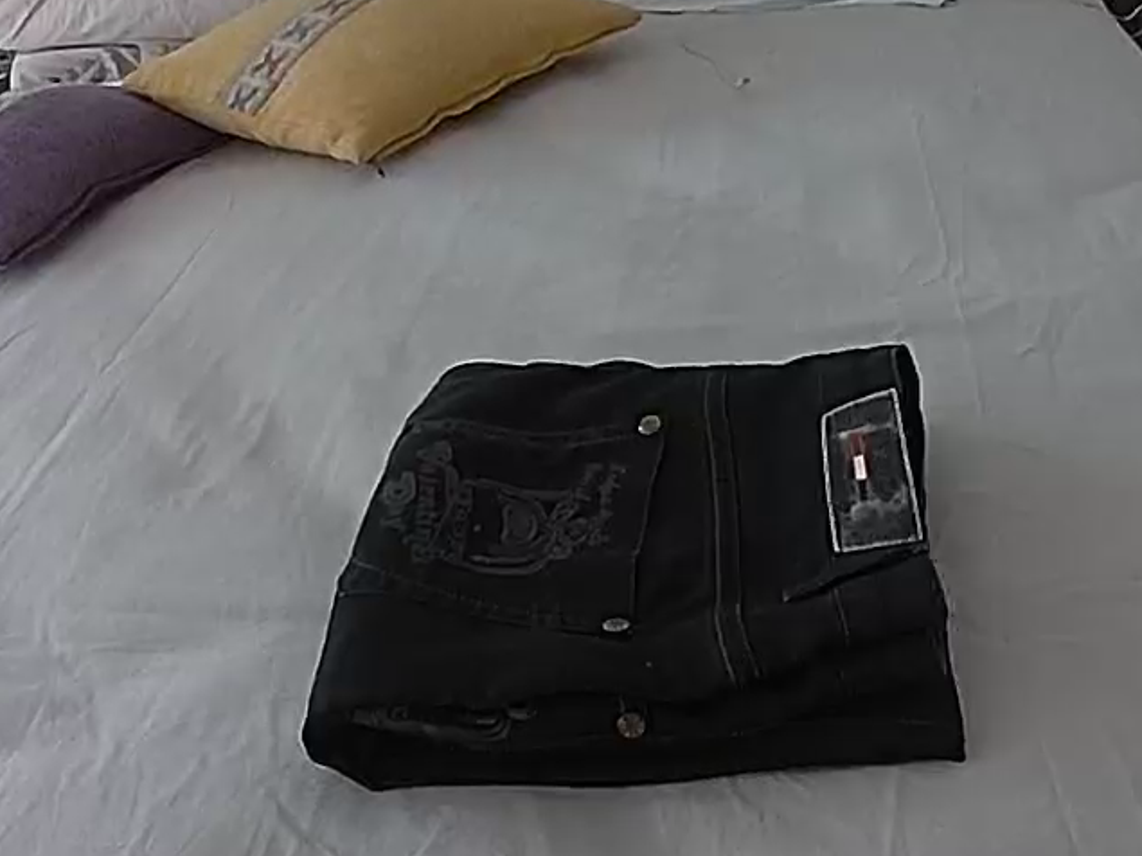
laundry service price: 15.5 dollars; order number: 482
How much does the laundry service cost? 15.5 dollars
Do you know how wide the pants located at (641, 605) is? 9 inches
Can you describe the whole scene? A bed is covered with a slightly wrinkled, light grey sheet. Dark pants are folded neatly in the foreground, showing an embroidered back pocket and a patch at the waist. Behind them on the left are a yellow pillow with a patterned stripe and a purple pillow.
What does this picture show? A folded pair of black pants lies on a bed with a light grey sheet, with a yellow pillow and a purple pillow near the top left.
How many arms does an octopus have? Eight arms
